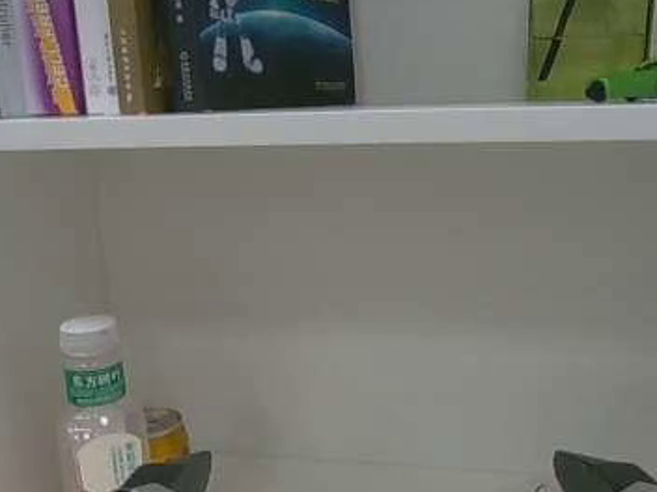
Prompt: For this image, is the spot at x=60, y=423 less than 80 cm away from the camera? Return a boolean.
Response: true

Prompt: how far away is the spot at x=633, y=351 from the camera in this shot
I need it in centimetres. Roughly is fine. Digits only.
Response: 63

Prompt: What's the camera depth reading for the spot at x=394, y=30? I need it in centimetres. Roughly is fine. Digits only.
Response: 62

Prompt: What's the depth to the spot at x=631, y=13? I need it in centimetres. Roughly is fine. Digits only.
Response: 55

